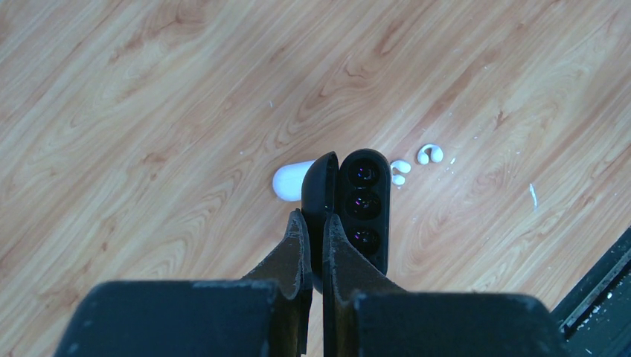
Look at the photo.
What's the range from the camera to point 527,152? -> about 0.377 m
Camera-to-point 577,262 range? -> about 0.381 m
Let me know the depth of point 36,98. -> about 0.355 m
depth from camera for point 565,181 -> about 0.379 m
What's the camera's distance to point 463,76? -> about 0.373 m
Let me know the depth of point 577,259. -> about 0.381 m
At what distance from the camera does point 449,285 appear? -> about 0.377 m
